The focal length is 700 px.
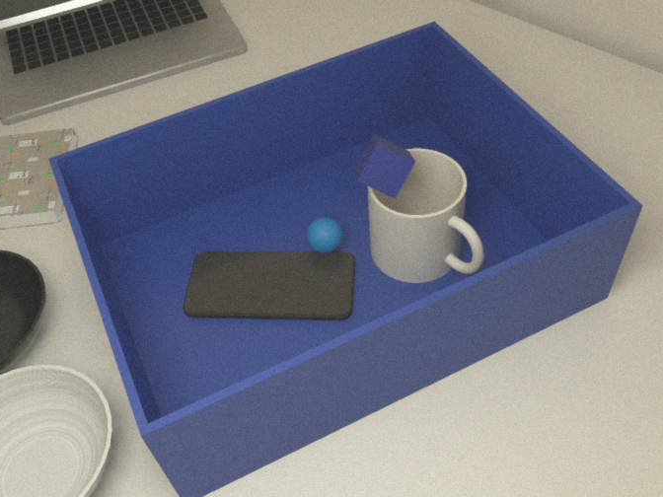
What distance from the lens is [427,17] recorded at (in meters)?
0.938

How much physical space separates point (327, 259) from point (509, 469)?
248 mm

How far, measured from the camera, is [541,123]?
60.7 cm

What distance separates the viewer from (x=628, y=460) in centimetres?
53.4

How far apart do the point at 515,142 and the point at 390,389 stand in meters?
0.263

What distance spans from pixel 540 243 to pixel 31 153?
0.558 m

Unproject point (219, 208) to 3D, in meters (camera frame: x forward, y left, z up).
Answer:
(0.733, 0.117, 0.042)

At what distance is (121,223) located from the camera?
705 millimetres

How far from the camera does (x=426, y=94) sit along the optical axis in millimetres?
776

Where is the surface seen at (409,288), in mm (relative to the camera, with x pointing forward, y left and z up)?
(648, -72, -37)

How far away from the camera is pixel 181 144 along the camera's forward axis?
2.205 feet

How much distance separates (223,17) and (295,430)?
0.630 m

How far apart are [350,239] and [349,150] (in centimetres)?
13.0

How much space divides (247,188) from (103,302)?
0.267 m

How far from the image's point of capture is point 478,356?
0.590m

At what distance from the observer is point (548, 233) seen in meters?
0.666

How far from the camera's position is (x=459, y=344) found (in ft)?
1.833

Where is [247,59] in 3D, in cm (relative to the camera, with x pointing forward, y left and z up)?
(90.7, 10.9, 24.4)
